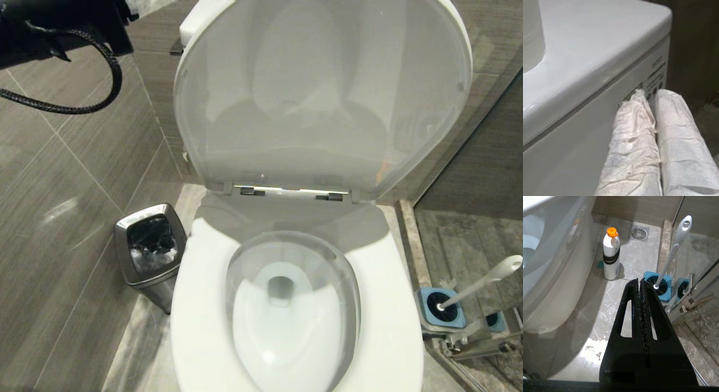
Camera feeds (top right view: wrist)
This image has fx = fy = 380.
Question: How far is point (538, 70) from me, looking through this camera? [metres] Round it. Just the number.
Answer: 0.36

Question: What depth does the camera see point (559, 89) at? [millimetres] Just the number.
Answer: 333

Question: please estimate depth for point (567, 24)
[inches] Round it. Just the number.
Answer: 17

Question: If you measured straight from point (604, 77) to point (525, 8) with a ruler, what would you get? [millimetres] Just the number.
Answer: 100

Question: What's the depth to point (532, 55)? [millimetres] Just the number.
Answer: 351

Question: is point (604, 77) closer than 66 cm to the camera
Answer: yes

